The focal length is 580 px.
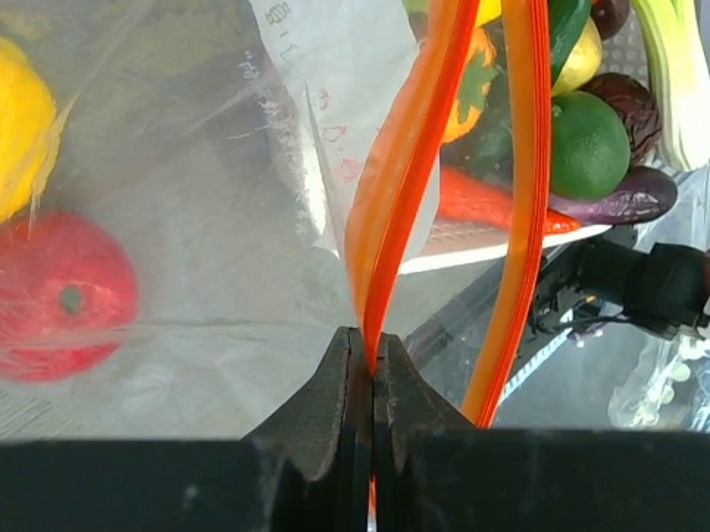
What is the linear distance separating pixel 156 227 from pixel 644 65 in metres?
0.397

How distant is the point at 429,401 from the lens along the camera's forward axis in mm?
94

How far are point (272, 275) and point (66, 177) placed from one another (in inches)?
5.43

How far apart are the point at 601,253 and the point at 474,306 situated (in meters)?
0.168

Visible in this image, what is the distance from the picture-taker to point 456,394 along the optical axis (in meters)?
0.560

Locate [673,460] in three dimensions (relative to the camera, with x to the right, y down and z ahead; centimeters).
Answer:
(1.9, 1.1, 3.3)

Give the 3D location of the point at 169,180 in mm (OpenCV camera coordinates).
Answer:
(-104, -48, 329)

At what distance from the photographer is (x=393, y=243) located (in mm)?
135

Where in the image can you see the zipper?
[403, 162]

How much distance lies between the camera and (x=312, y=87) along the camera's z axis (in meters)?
0.316

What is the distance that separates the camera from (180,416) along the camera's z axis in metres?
0.378

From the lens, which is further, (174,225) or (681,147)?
(681,147)

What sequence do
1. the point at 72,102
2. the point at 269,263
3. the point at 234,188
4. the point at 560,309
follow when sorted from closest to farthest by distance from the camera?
the point at 72,102 → the point at 234,188 → the point at 269,263 → the point at 560,309

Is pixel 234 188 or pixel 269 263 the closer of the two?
pixel 234 188

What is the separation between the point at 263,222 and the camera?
1.210ft

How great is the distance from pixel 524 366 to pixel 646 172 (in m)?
0.266

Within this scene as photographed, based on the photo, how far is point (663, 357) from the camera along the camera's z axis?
2.593ft

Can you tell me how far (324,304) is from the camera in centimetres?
42.0
